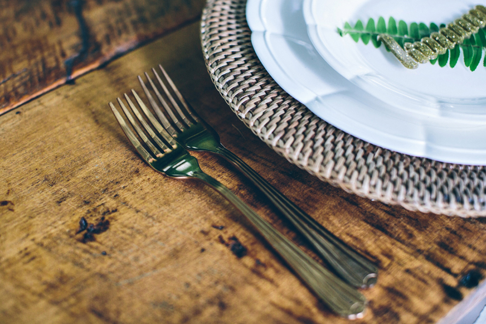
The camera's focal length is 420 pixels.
Measured end to end, the fork handle located at x=300, y=260 is approximately 4.4 in.
Comparing the fork handle located at x=300, y=260 and the fork head located at x=154, y=141, the smaller distance from the camera belongs to the fork handle.
The distance from the camera to the fork tine located at x=131, y=135 is 10.6 in.
The fork head located at x=154, y=141 measures 0.8 in across.
